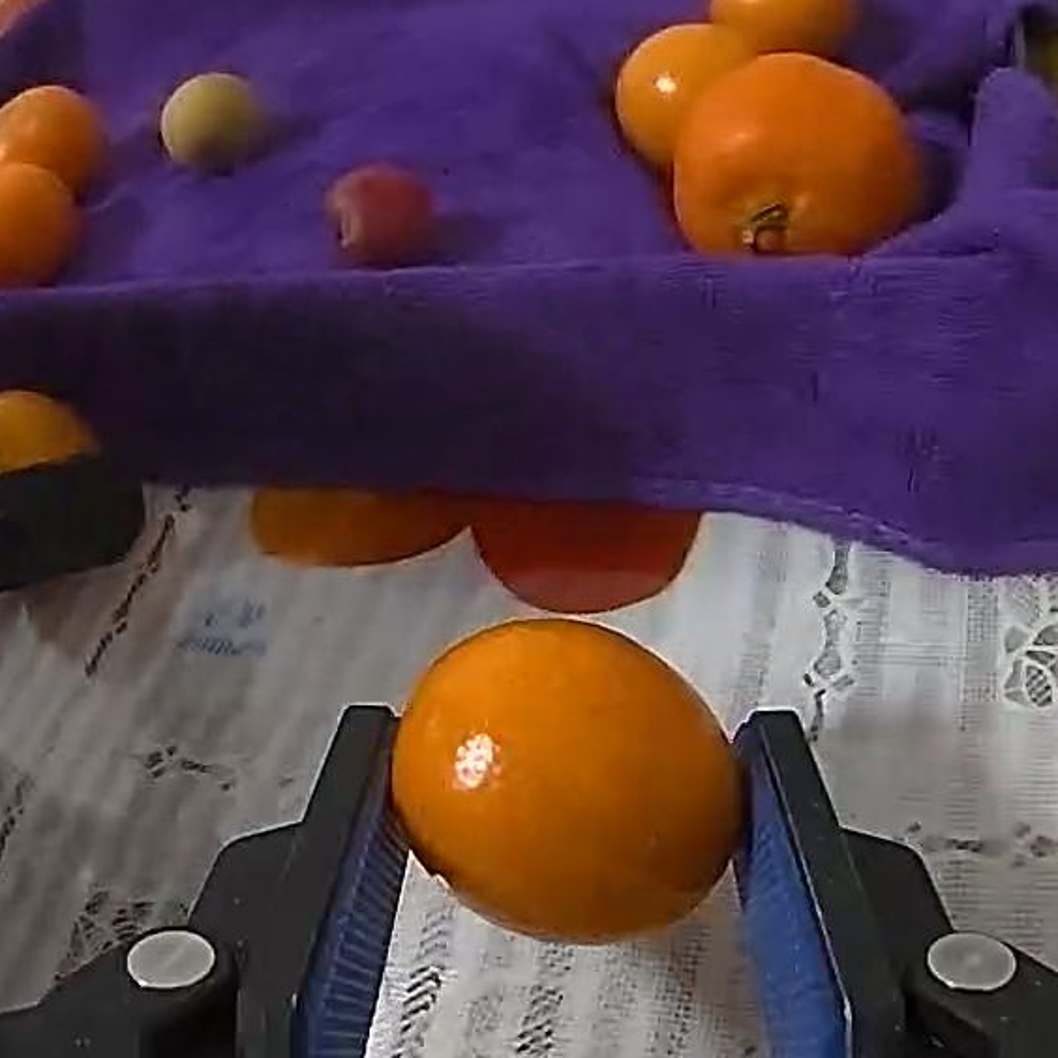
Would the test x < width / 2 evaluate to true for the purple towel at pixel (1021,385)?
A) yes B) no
B
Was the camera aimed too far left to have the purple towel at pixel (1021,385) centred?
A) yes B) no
A
